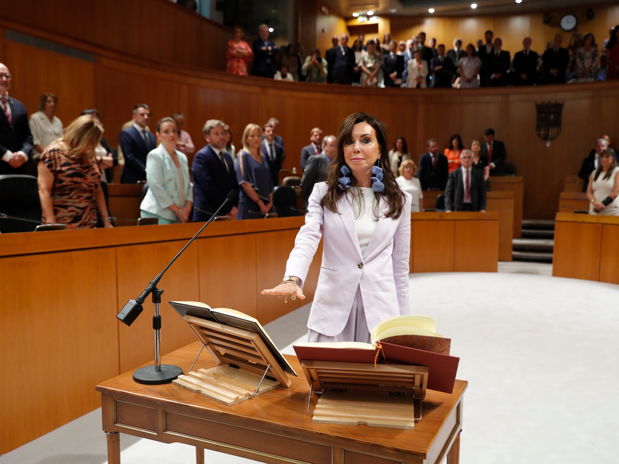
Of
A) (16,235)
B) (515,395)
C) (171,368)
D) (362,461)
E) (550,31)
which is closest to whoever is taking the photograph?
(362,461)

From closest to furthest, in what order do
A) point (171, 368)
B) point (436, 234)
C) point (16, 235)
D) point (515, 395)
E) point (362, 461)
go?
point (362, 461)
point (171, 368)
point (16, 235)
point (515, 395)
point (436, 234)

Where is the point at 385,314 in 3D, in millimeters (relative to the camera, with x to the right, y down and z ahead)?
(235, 254, 1652)

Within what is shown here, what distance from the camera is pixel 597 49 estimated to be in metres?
9.68

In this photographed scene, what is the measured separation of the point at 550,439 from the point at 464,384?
1145 mm

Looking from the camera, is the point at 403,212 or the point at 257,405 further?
the point at 403,212

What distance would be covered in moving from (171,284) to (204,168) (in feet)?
4.55

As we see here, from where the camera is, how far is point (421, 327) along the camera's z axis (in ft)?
3.94

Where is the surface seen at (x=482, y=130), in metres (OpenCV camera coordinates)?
(3.42, -2.00, 10.52)

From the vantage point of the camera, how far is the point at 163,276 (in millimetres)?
2957

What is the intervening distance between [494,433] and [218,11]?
8621mm

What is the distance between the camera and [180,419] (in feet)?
4.35

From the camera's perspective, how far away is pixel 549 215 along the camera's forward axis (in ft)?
32.5

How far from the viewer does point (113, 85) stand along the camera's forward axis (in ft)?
23.2

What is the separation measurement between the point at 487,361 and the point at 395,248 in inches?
74.9

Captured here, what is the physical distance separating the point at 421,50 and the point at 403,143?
10.1 ft

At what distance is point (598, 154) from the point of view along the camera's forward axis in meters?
7.85

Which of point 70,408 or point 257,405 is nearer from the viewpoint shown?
point 257,405

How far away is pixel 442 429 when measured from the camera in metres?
1.21

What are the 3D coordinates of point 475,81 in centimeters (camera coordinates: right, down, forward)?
(324, -295, 1043)

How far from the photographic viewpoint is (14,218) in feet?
8.11

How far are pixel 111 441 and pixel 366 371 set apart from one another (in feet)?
2.39

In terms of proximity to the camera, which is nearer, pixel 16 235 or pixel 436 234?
pixel 16 235
